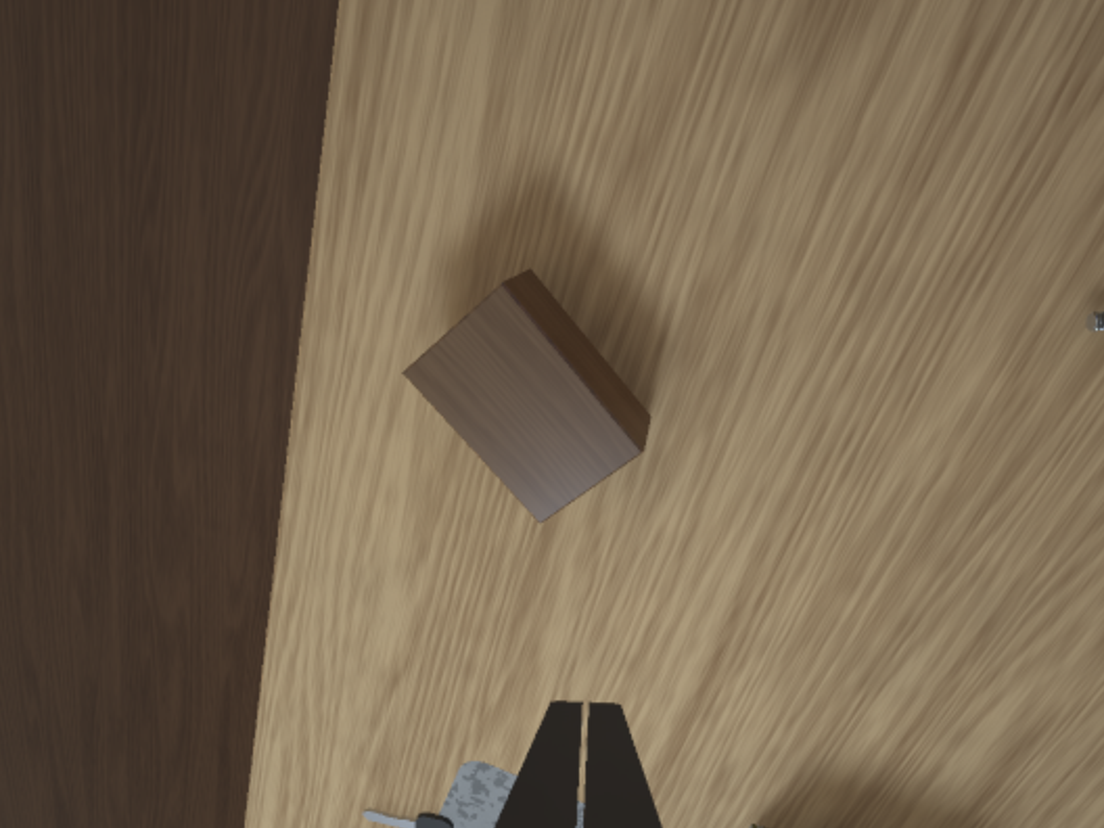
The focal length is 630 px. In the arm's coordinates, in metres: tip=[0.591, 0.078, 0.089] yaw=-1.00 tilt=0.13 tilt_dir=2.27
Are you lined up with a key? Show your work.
Key: pixel (421, 826)
Spot straight below the gripper: (643, 439)
Gap right in the picture ≈ -0.105 m
Gap up in the picture ≈ -0.238 m
Picture right, in the arm's axes = (cos(yaw), sin(yaw)) = (cos(-1.00), sin(-1.00)) = (0.540, -0.841)
Picture up, in the arm's axes = (-sin(yaw), cos(yaw)) = (0.841, 0.540)
Move = gap right × picture right + gap up × picture up = -0.105 × (0.540, -0.841) + (-0.238) × (0.841, 0.540) = (-0.257, -0.040) m
New position = tip + move = (0.591, 0.078) + (-0.257, -0.040) = (0.334, 0.038) m
Distance to move = √((-0.257)² + (-0.040)²) = 0.260 m
Lined up (within 0.02 m)? 0.260 ≥ 0.02, so no
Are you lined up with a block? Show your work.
Block: pixel (532, 396)
Spot straight below the gripper: (643, 439)
Gap right in the picture ≈ -0.035 m
Gap up in the picture ≈ 0.026 m
Picture right, in the arm's axes = (cos(yaw), sin(yaw)) = (cos(-1.00), sin(-1.00)) = (0.540, -0.841)
Picture up, in the arm's axes = (-sin(yaw), cos(yaw)) = (0.841, 0.540)
Move = gap right × picture right + gap up × picture up = -0.035 × (0.540, -0.841) + 0.026 × (0.841, 0.540) = (0.003, 0.043) m
New position = tip + move = (0.591, 0.078) + (0.003, 0.043) = (0.594, 0.121) m
Distance to move = √(0.003² + 0.043²) = 0.043 m
Lined up (within 0.02 m)? 0.043 ≥ 0.02, so no
